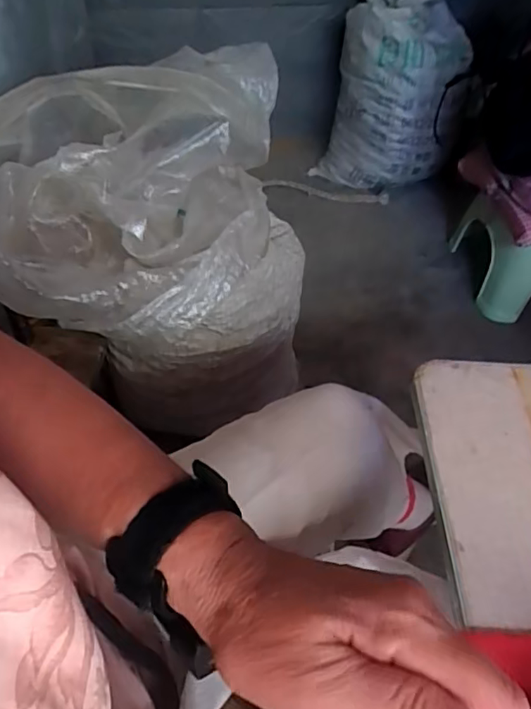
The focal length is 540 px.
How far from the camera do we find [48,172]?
0.519 m

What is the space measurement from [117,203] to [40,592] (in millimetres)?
504

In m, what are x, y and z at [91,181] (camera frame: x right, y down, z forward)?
(-0.181, -0.180, 0.551)

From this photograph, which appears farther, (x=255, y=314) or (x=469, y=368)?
(x=255, y=314)

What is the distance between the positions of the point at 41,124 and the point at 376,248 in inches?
33.04

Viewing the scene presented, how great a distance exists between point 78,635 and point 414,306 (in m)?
1.072

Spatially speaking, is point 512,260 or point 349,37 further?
point 349,37

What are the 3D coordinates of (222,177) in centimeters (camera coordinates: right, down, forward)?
(-6.2, -25.8, 77.4)

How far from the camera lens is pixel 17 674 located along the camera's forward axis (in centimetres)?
15.6

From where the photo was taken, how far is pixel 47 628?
0.163m

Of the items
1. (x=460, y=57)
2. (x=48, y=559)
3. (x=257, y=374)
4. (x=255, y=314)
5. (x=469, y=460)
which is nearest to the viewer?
(x=48, y=559)

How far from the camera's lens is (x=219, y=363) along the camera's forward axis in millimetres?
758

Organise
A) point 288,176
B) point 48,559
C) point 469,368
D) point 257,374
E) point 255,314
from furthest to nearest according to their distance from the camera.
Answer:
point 288,176 → point 257,374 → point 255,314 → point 469,368 → point 48,559

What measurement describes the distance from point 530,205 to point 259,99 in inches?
20.81

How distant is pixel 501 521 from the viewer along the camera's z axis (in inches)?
14.11

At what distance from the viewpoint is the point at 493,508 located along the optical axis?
364 millimetres

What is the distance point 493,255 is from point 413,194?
1.286 ft

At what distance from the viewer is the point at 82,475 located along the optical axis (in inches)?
10.06

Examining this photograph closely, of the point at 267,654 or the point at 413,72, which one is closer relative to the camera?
the point at 267,654

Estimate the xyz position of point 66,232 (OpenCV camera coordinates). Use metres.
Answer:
(-0.218, -0.134, 0.580)

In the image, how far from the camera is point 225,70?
2.407ft

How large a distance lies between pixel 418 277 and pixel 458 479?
35.40 inches

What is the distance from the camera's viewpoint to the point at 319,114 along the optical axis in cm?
157.4
